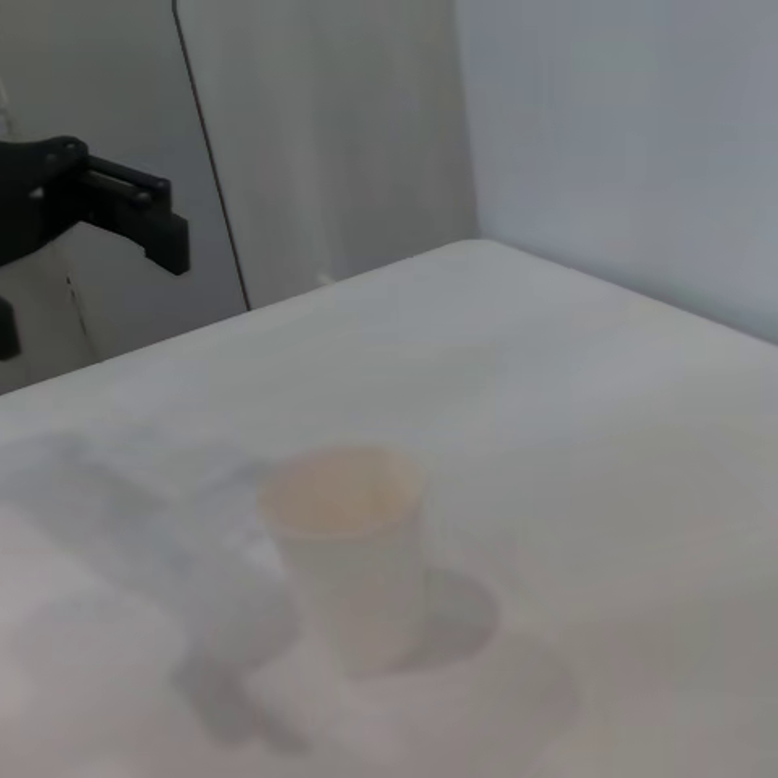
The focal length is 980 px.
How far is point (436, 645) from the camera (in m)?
0.44
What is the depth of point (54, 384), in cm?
77.8
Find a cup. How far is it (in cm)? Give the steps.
Position in the image: (341, 509)
Opposite edges: (343, 448), (343, 668)
Apparent size = 668 - 448 = 220 px
Real size ≈ 9.7 cm
Depth = focal length · real size / apparent size = 980 · 9.7 / 220 = 43.2 cm
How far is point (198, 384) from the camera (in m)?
0.73
